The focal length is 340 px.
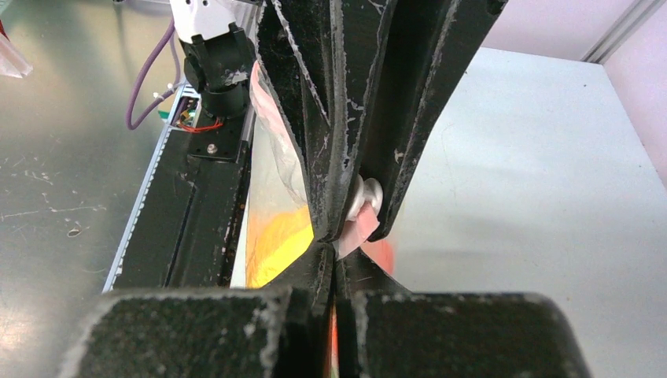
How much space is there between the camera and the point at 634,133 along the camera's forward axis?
0.642 m

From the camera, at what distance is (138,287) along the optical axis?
0.396m

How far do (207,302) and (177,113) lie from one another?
1.856 ft

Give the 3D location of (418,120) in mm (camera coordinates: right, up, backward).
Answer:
(23, 19, -95)

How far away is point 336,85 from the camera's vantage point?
8.6 cm

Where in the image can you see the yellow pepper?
(276, 237)

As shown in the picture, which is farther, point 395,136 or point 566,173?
point 566,173

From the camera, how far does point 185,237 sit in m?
0.435

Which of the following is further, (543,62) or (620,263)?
(543,62)

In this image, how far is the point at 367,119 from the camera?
3.51 inches

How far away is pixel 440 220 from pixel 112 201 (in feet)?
1.486

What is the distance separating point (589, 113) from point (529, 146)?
0.602 ft

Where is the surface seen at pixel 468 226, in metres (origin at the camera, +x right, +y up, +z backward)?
(0.195, -0.053, -0.497)

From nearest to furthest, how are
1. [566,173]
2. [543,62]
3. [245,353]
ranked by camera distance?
[245,353] < [566,173] < [543,62]

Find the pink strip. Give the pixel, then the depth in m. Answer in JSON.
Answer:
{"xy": [354, 228], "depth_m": 0.106}

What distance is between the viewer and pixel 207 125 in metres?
0.513

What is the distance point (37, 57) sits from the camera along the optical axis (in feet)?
1.815

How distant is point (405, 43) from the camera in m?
0.092

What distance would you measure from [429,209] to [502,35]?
49.4 cm
